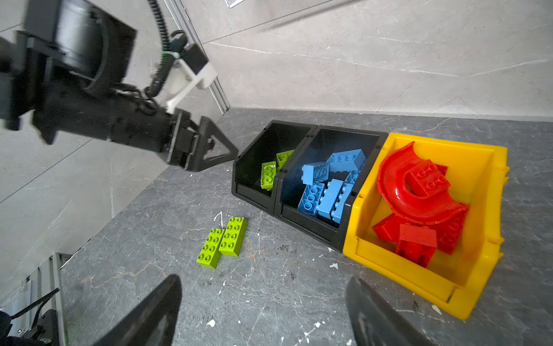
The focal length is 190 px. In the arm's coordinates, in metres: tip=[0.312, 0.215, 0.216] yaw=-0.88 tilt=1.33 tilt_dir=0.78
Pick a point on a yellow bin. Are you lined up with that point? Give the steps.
Yellow bin: pixel (484, 210)
Going straight down, the gripper lands: below the image
Error right in the image ≈ 0.193 m
Error up in the image ≈ 0.082 m
Image right, in the arm's axes = (cos(yaw), sin(yaw)) = (cos(-0.88), sin(-0.88)) = (0.637, -0.771)
Image up, in the arm's axes = (-sin(yaw), cos(yaw)) = (0.771, 0.637)
Move = error right × image right + error up × image up = 0.193 × (0.637, -0.771) + 0.082 × (0.771, 0.637) = (0.186, -0.097) m
Goal = tip + move = (0.312, 0.215) + (0.186, -0.097) = (0.498, 0.118) m
Distance to move = √(0.186² + (-0.097)²) = 0.210 m
Lined up (within 0.02 m)? 0.210 ≥ 0.02, so no
